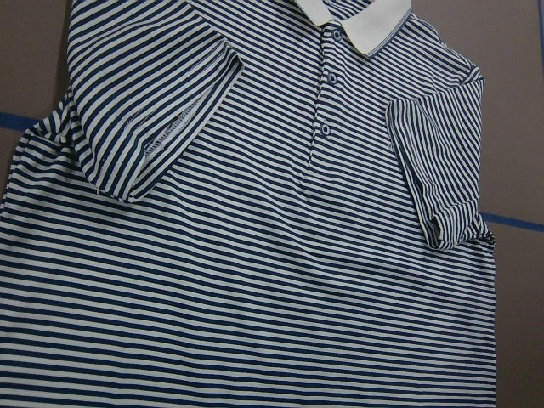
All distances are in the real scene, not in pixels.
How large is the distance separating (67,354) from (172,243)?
0.304 ft

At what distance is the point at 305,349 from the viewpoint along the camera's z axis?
31.6cm

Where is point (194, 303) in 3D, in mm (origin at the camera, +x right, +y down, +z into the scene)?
(-55, 69, 280)

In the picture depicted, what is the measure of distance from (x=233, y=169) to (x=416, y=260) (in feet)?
0.68

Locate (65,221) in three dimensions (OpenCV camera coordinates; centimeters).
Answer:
(-13.1, 1.0, 25.1)

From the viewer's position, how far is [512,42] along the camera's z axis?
21.43 inches

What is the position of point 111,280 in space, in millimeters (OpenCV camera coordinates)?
(-105, 48, 258)

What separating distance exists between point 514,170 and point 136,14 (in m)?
0.47

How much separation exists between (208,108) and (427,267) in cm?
26.4

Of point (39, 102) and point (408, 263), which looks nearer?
point (39, 102)

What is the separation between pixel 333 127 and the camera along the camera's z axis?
0.36 m

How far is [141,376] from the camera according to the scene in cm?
25.7

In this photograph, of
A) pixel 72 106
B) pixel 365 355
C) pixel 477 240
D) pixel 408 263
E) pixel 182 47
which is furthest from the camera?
pixel 477 240

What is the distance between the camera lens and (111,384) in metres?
0.25

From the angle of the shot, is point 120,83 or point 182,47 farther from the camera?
point 182,47

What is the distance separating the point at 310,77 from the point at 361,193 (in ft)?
0.38

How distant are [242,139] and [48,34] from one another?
15.1 cm

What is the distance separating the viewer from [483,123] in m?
0.48

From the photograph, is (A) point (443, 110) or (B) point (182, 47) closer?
(B) point (182, 47)

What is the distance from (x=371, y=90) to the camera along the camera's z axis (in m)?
0.40

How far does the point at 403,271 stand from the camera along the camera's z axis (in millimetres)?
378

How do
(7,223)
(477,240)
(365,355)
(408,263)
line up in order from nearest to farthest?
(7,223), (365,355), (408,263), (477,240)

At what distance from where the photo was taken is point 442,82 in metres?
0.46
